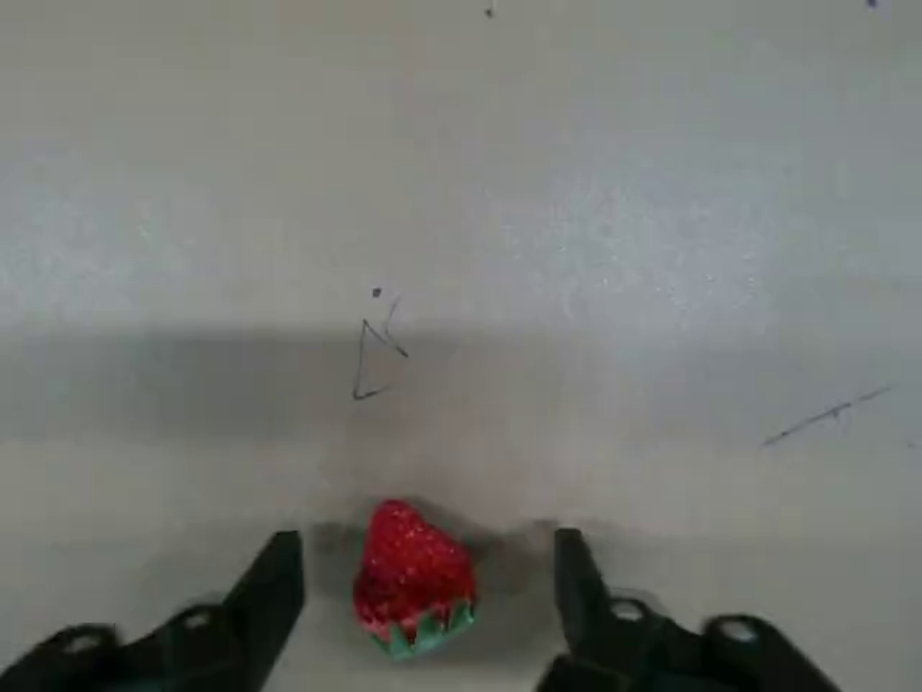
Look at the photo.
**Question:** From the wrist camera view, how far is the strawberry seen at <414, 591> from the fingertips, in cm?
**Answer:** 2.0

